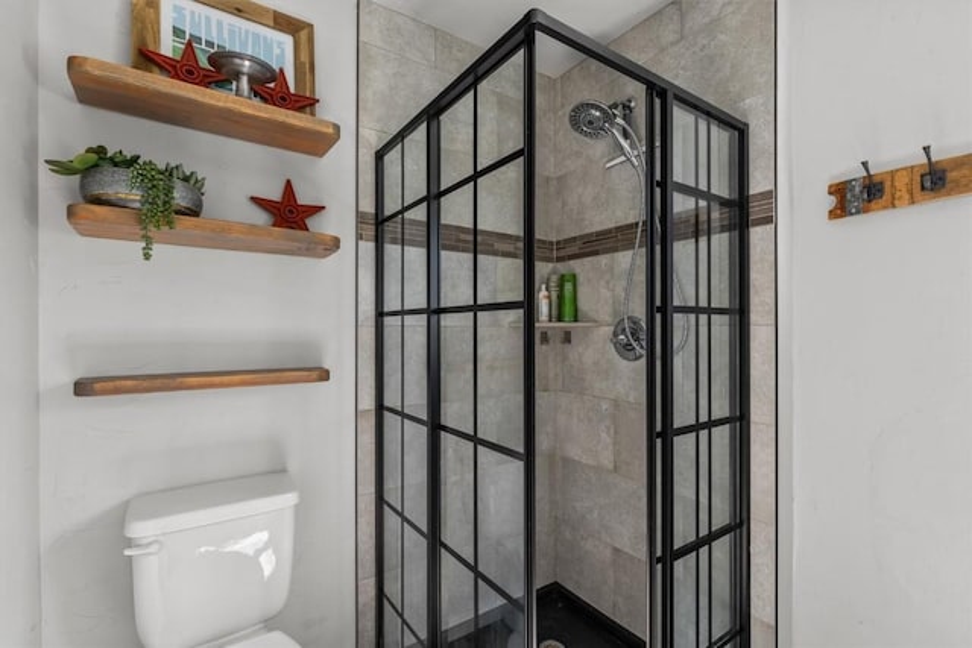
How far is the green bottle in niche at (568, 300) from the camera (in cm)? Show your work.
Endpoints: (567, 272), (569, 322)
Real size ≈ 21.1 cm
Size in the image = sqrt((569 - 567)^2 + (322 - 272)^2) = 50 px
Focal length ≈ 480 px
Distance from the camera = focal length * real size / size in the image = 480 * 21.1 / 50 = 202.6 cm
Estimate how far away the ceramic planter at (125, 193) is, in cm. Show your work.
Endpoints: (78, 182), (203, 198)
Real size ≈ 29.5 cm
Size in the image = sqrt((203 - 78)^2 + (198 - 182)^2) = 126 px
Distance from the camera = focal length * real size / size in the image = 480 * 29.5 / 126 = 112.4 cm
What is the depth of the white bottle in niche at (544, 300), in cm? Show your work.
Endpoints: (543, 283), (544, 322)
Real size ≈ 16.5 cm
Size in the image = sqrt((544 - 543)^2 + (322 - 283)^2) = 39 px
Distance from the camera = focal length * real size / size in the image = 480 * 16.5 / 39 = 203.1 cm
